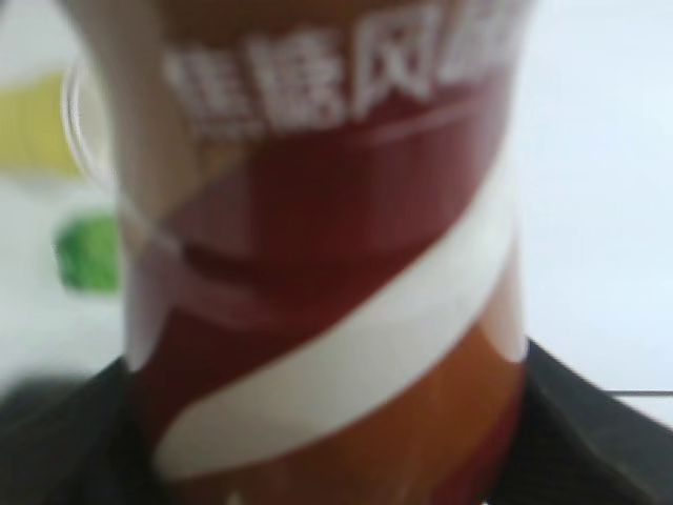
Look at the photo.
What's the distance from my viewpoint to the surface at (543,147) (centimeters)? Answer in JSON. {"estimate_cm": 38.5}
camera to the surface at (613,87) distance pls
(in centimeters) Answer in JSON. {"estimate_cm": 37.1}
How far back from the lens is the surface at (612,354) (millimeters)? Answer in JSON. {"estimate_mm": 405}
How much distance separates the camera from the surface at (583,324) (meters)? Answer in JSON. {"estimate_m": 0.402}
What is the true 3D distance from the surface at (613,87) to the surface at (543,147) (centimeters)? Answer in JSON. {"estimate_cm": 6.2}
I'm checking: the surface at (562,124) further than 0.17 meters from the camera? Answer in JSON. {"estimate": true}
